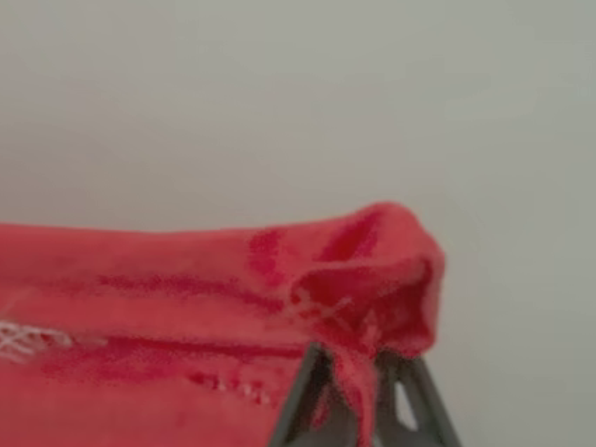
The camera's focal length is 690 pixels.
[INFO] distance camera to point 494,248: 25.8 centimeters
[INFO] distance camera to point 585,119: 22.8 centimeters
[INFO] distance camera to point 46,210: 29.3 centimeters
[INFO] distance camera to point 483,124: 23.6 centimeters
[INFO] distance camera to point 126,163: 27.4 centimeters
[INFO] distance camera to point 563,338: 27.2 centimeters
